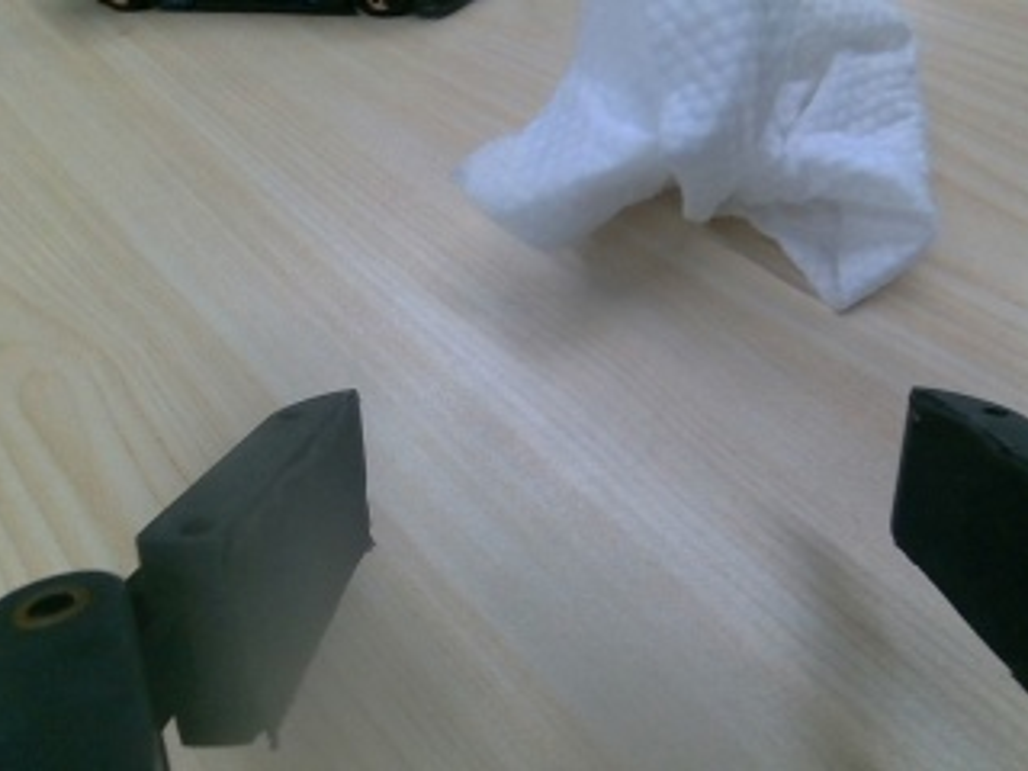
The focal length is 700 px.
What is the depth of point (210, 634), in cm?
6.4
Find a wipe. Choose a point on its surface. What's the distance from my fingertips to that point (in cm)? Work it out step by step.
Where the fingertips would meet: at (622, 425), depth ~ 11.2 cm
Wipe: at (740, 101), depth ~ 11.6 cm
Forward = object depth - fingertip depth = 11.6 - 11.2 = 0.4 cm
Right of the fingertips ~ 2.0 cm
Down from the fingertips ~ -5.4 cm
Straight-line distance = sqrt(forward**2 + right**2 + down**2) = sqrt(0.4**2 + 2.0**2 + (-5.4)**2) = 5.8 cm
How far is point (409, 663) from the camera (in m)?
0.115
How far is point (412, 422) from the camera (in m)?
0.140
